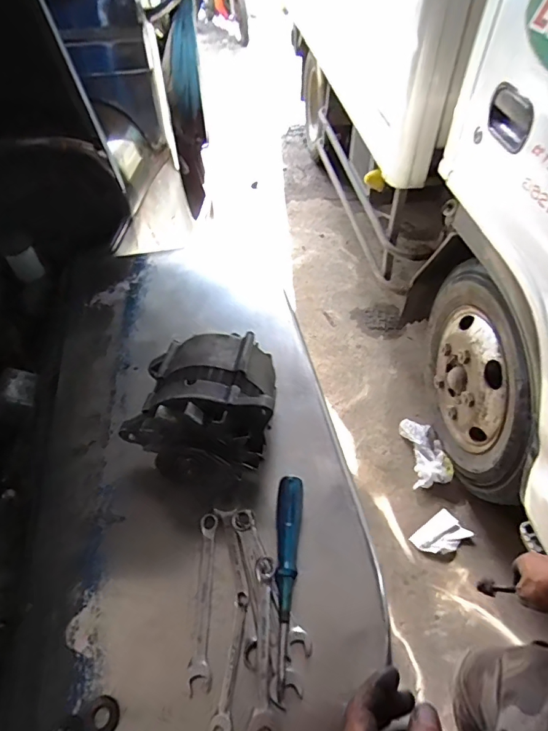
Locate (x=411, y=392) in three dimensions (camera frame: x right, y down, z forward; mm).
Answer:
(536, 107, 1770)

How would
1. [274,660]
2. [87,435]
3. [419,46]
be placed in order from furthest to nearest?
[419,46] → [87,435] → [274,660]

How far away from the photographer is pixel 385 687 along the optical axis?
333 mm

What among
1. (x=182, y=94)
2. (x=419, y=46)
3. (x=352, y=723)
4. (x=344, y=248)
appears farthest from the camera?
(x=344, y=248)

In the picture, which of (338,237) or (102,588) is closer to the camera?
(102,588)

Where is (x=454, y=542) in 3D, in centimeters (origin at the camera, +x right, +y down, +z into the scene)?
(55.2, 54.1, 138.9)

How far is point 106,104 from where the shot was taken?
0.926 metres

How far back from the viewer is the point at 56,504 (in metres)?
0.515

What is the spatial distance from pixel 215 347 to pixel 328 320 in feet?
5.491

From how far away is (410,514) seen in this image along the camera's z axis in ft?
4.745

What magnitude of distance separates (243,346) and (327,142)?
2.267 meters

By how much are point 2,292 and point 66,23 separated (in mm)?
605

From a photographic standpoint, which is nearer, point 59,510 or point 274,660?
point 274,660

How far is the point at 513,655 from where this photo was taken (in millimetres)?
627

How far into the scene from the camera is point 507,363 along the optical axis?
3.733ft

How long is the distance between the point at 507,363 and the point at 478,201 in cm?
44.2

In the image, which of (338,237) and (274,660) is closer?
(274,660)

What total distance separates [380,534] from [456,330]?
668mm

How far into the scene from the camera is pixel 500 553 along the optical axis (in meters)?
1.344

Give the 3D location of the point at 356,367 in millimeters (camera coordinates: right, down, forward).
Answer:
(347, 9, 1907)

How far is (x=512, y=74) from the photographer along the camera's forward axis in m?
0.944

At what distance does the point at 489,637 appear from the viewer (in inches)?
47.49

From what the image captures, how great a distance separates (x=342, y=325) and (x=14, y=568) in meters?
1.765
